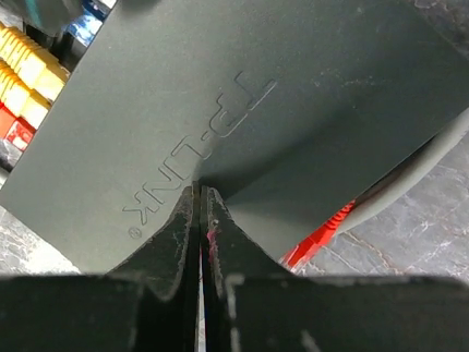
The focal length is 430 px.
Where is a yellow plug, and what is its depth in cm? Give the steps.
Pixel: (31, 61)
Endpoints: (18, 77), (42, 47)
Apparent size = √((42 - 18)² + (77 - 47)²) = 38 px
Actual size ≈ 1.5 cm
Distance = focal length × actual size / apparent size = 430 × 1.5 / 38 = 17.0 cm
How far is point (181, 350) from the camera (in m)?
0.055
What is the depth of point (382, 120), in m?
0.126
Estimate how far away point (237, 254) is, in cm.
9.0
